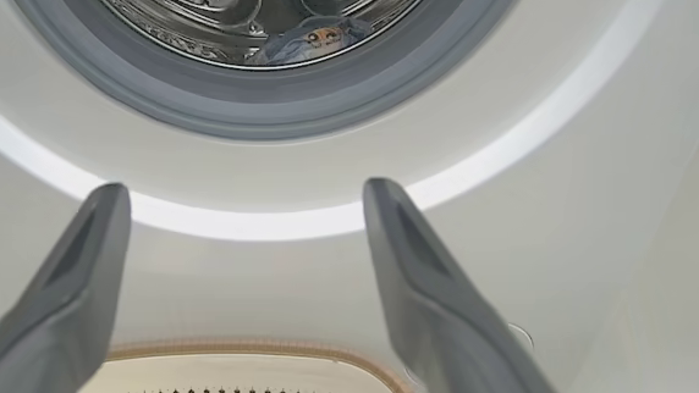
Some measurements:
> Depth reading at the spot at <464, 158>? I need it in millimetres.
It's about 432 millimetres away.
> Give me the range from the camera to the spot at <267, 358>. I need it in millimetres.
Around 464 millimetres.
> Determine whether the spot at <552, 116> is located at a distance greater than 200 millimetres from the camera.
Yes.
